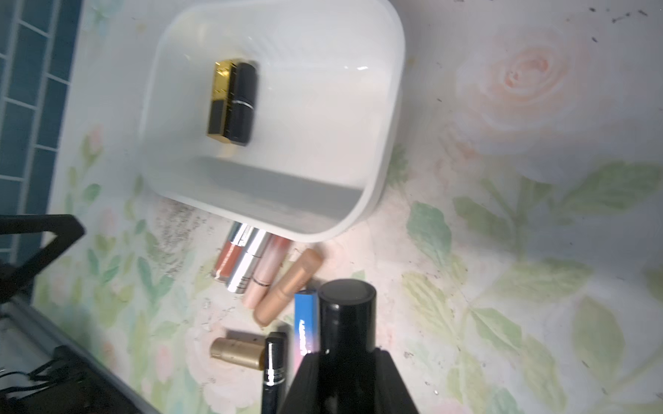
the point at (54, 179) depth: 48.2 centimetres
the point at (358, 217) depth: 16.3 centimetres
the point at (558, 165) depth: 17.3 centimetres
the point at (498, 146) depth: 18.9 centimetres
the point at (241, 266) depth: 25.4 centimetres
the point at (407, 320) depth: 20.4 centimetres
